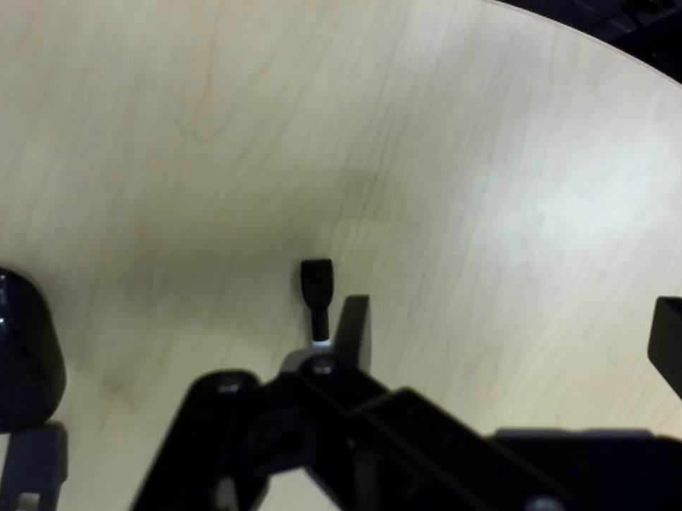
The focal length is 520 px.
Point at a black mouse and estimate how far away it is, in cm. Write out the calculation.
Pixel: (7, 355)
Endpoints: (9, 270), (9, 431)
Apparent size = 431 - 270 = 161 px
Actual size ≈ 8.8 cm
Depth = focal length · actual size / apparent size = 520 · 8.8 / 161 = 28.4 cm
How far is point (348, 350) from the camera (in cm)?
12.6
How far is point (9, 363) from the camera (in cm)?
26.4
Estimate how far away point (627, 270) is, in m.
0.332
